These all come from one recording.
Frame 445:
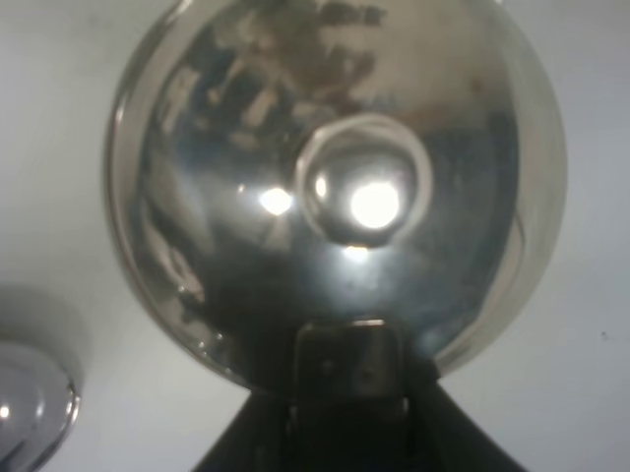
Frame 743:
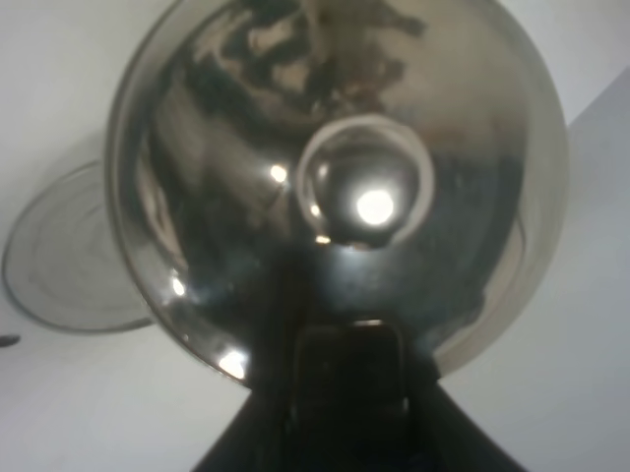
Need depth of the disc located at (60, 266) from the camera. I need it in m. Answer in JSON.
{"estimate_m": 0.233}

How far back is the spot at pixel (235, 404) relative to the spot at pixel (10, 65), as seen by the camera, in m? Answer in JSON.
{"estimate_m": 0.211}

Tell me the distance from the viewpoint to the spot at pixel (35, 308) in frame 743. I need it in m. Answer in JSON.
{"estimate_m": 0.247}

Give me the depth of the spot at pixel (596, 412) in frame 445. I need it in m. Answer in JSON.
{"estimate_m": 0.303}

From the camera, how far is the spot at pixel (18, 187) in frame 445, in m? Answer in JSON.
{"estimate_m": 0.184}

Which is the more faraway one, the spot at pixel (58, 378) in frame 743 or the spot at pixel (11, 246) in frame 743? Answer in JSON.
{"estimate": "spot at pixel (58, 378) in frame 743"}

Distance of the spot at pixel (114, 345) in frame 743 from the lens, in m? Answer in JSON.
{"estimate_m": 0.287}

